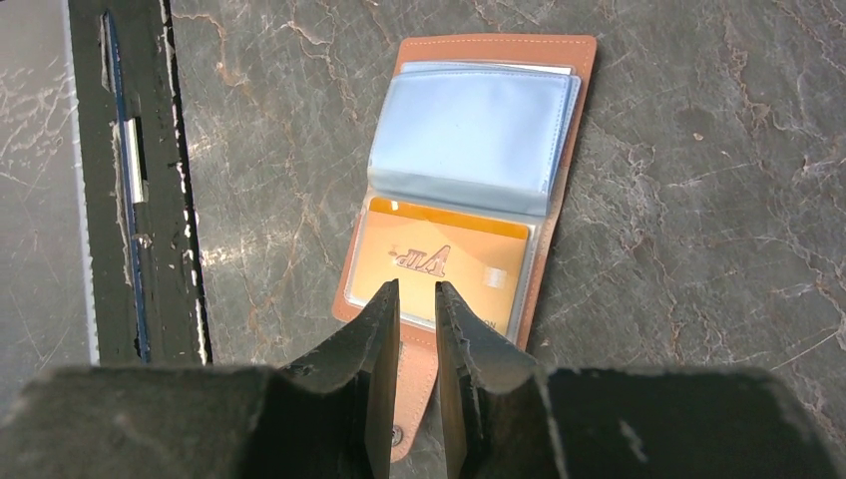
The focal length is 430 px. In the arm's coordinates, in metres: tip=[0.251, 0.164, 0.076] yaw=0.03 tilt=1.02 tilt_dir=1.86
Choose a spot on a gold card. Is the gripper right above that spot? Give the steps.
Gold card: at (427, 244)
Spot straight below the gripper: (473, 285)
Gap right in the image ≈ -0.020 m
Gap up in the image ≈ 0.020 m
Image right, in the arm's axes = (cos(yaw), sin(yaw)) = (cos(0.03), sin(0.03)) = (1.000, 0.030)
Image up, in the arm's axes = (-sin(yaw), cos(yaw)) = (-0.030, 1.000)
Move = gap right × image right + gap up × image up = -0.020 × (1.000, 0.030) + 0.020 × (-0.030, 1.000) = (-0.021, 0.019) m
Goal = tip + move = (0.251, 0.164) + (-0.021, 0.019) = (0.230, 0.183) m
Length of the move = √((-0.021)² + 0.019²) = 0.028 m
Lined up (within 0.02 m)? 0.028 ≥ 0.02, so no
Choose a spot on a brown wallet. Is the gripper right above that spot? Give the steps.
Brown wallet: at (556, 50)
Spot straight below the gripper: (473, 285)
Gap right in the image ≈ 0.043 m
Gap up in the image ≈ 0.107 m
Image right, in the arm's axes = (cos(yaw), sin(yaw)) = (cos(0.03), sin(0.03)) = (1.000, 0.030)
Image up, in the arm's axes = (-sin(yaw), cos(yaw)) = (-0.030, 1.000)
Move = gap right × image right + gap up × image up = 0.043 × (1.000, 0.030) + 0.107 × (-0.030, 1.000) = (0.040, 0.108) m
Goal = tip + move = (0.251, 0.164) + (0.040, 0.108) = (0.291, 0.272) m
Length of the move = √(0.040² + 0.108²) = 0.115 m
Lined up (within 0.02 m)? 0.115 ≥ 0.02, so no
